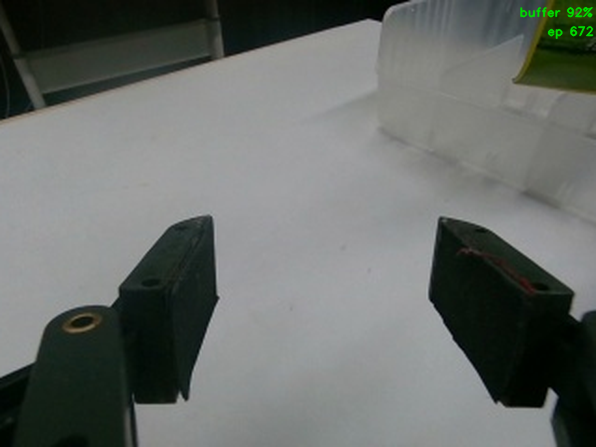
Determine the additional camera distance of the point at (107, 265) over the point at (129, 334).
16.5 centimeters

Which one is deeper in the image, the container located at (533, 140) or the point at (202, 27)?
the point at (202, 27)

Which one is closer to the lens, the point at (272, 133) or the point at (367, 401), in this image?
the point at (367, 401)

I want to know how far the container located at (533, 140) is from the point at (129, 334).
25.9 centimeters

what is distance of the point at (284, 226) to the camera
26.0 centimeters

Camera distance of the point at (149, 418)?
16.8 centimeters

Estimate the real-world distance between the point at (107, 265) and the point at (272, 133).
18.1 centimeters

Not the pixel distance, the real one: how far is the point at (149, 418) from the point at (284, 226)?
13.3 centimeters

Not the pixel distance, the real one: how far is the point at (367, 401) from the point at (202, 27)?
174.6 centimeters

